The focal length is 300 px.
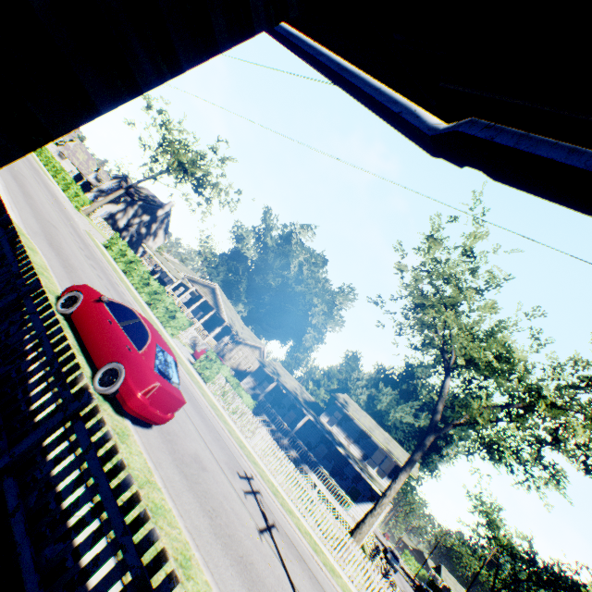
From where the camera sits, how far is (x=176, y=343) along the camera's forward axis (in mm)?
23172

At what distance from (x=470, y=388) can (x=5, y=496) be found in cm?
2747

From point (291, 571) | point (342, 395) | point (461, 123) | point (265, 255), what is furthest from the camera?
point (265, 255)

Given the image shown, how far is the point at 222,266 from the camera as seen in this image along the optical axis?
245 feet

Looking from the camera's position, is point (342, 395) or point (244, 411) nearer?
point (244, 411)

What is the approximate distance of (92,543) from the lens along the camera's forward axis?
2773 millimetres

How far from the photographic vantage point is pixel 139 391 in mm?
6496

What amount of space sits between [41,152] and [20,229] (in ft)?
154

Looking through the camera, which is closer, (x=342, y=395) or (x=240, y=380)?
(x=342, y=395)

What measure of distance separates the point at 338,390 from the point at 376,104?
57629mm

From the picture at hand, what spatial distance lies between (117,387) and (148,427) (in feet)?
6.10

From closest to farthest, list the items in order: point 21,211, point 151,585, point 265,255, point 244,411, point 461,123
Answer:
point 461,123 → point 151,585 → point 21,211 → point 244,411 → point 265,255

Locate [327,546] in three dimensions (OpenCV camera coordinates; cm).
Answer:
(156, 1224, 1448)

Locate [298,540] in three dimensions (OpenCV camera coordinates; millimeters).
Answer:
(92, 9693, 11727)

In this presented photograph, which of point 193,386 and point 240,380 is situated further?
point 240,380

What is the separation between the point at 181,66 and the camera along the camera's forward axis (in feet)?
4.91

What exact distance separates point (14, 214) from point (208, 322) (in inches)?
1178

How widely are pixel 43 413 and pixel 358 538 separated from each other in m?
16.9

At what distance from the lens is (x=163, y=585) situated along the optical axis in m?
2.53

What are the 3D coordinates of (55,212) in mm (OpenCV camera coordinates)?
(-16878, -5886, 20812)

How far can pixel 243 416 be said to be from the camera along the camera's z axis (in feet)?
62.5

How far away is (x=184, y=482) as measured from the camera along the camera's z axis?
7.20m

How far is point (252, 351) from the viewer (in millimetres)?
42375
